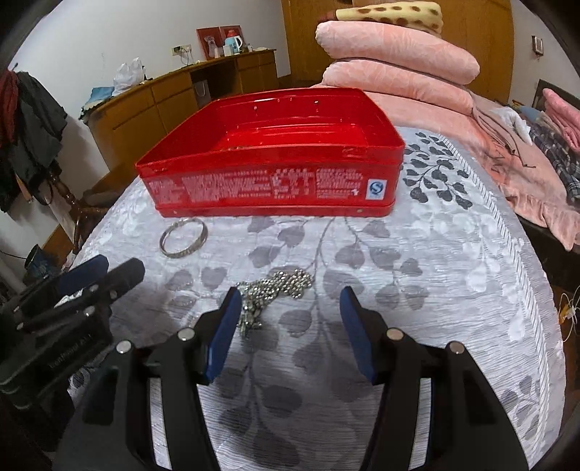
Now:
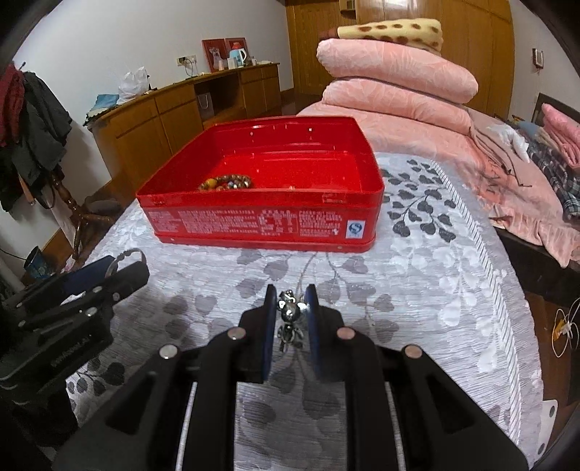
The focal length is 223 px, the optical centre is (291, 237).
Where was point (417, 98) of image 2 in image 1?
[418, 78]
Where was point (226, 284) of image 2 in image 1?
[237, 254]
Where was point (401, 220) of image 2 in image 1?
[417, 187]
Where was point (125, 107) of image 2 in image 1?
[120, 98]
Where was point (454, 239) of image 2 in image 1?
[471, 206]
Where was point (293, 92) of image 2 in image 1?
[290, 78]
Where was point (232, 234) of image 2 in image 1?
[242, 199]
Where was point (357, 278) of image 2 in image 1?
[380, 242]
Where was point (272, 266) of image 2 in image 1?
[286, 232]
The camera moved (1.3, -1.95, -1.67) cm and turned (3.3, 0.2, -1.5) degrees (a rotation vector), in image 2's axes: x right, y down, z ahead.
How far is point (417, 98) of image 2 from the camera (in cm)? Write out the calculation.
Same point in image 1: (418, 78)
Lens distortion: too large to triangulate
Estimated depth ≈ 60.5 cm
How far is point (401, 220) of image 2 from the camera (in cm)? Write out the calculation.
Same point in image 1: (417, 187)
Lens distortion: too large to triangulate
Estimated depth ≈ 22.8 cm
